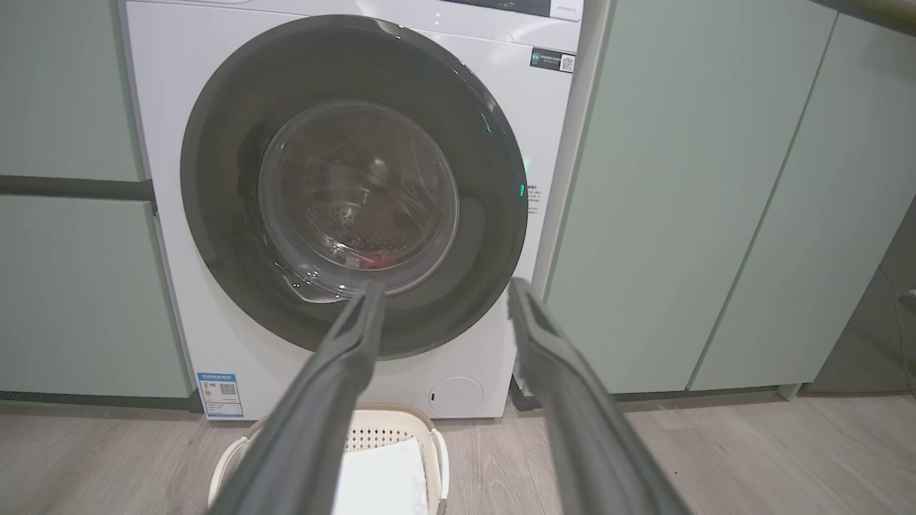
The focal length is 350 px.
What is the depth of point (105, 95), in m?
0.452
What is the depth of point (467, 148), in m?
0.518
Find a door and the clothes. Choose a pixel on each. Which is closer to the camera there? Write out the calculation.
Door: pixel (221, 157), depth ≈ 48.3 cm
Clothes: pixel (373, 260), depth ≈ 61.6 cm
Compare the depths: 48.3 < 61.6
Answer: door
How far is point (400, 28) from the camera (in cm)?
44.4
